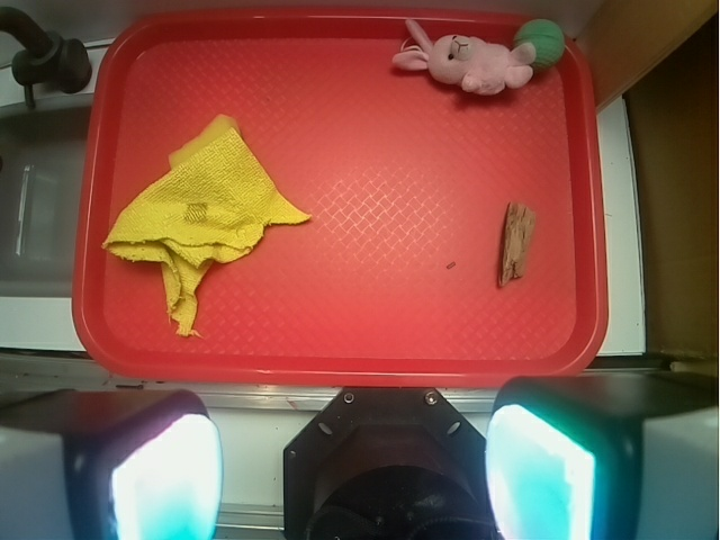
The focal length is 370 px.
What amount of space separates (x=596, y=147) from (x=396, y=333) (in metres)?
0.222

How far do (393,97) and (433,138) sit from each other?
49 mm

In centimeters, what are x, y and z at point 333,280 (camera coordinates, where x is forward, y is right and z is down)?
(29.2, -0.7, 0.4)

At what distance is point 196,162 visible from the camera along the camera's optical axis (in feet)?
0.906

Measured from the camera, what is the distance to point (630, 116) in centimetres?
30.6

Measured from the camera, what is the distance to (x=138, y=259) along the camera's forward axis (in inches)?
10.93

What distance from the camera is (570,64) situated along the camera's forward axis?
0.298m

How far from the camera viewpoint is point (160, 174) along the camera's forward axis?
11.71 inches

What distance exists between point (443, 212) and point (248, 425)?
22.8 cm

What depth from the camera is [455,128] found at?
0.997ft

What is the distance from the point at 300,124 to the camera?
0.302m

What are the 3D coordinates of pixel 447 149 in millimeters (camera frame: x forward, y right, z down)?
(303, 87, -104)

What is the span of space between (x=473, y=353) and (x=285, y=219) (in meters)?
0.181

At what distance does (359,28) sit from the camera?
0.999 ft

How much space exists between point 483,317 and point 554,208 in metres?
0.110

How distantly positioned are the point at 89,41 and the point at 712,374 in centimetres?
58.2

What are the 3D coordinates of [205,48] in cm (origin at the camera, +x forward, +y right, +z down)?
(30.7, -11.7, -19.5)

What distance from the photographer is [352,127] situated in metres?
0.303
